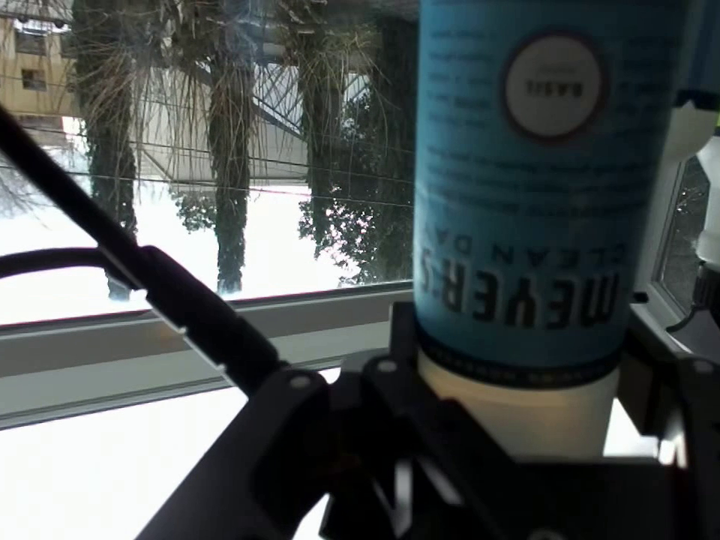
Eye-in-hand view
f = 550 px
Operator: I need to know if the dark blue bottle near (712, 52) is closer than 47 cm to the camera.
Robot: yes
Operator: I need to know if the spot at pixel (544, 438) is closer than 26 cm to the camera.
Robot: yes
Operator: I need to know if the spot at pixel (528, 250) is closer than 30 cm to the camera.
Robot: yes
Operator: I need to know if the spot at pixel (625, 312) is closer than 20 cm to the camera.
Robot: yes
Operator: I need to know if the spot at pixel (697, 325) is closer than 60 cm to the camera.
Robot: yes
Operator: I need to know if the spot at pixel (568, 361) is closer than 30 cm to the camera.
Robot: yes
